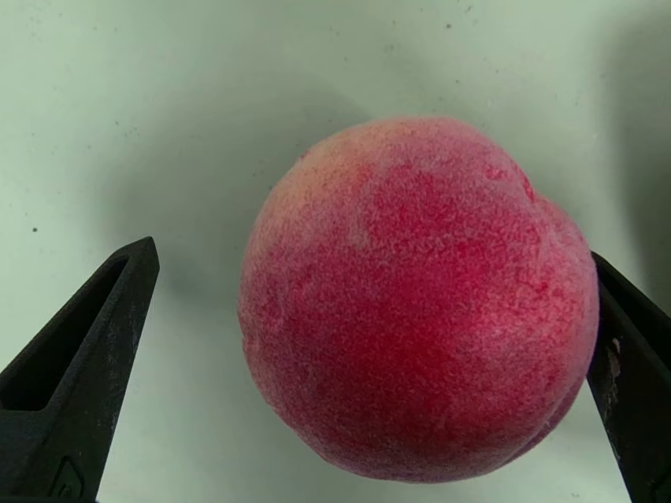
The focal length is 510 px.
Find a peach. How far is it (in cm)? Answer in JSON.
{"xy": [417, 306], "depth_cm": 7.3}
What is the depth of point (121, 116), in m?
0.138
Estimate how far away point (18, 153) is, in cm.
14.2
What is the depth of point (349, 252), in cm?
7.7
